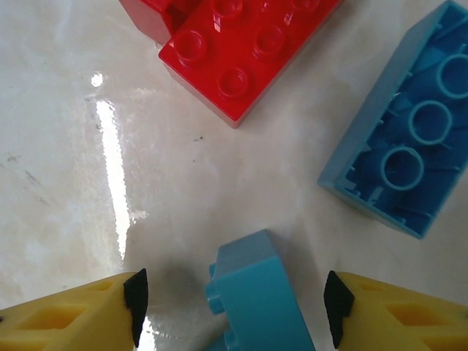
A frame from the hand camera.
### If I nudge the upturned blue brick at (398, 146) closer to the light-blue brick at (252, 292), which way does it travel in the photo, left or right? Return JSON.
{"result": "left"}

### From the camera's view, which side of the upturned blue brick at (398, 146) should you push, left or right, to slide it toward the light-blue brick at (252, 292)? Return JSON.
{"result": "right"}

